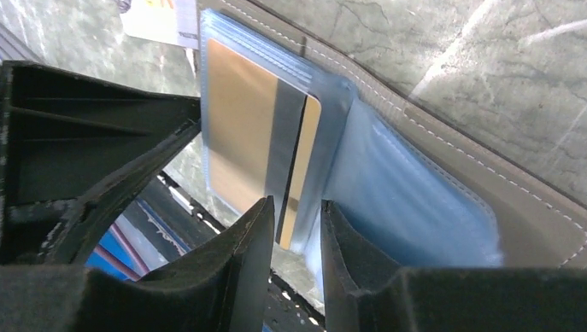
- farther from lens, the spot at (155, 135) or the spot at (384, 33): spot at (155, 135)
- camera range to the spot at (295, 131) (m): 0.133
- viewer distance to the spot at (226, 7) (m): 0.148
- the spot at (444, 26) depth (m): 0.093
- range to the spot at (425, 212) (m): 0.112
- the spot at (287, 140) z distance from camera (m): 0.138
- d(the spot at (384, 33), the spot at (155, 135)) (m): 0.107
